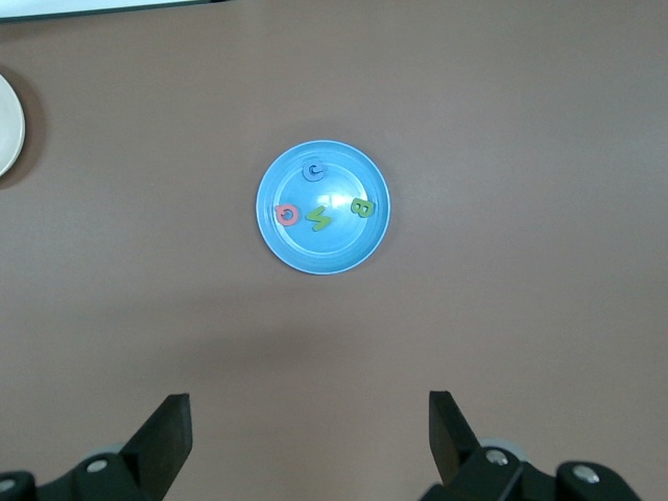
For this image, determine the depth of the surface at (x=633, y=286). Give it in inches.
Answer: 24.7 inches
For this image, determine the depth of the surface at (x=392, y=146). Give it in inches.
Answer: 24.4 inches
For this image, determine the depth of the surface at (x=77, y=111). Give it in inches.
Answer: 24.3 inches
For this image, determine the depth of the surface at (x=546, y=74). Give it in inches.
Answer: 24.2 inches
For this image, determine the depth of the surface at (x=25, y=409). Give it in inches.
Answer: 24.7 inches
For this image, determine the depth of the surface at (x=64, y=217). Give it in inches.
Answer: 24.5 inches
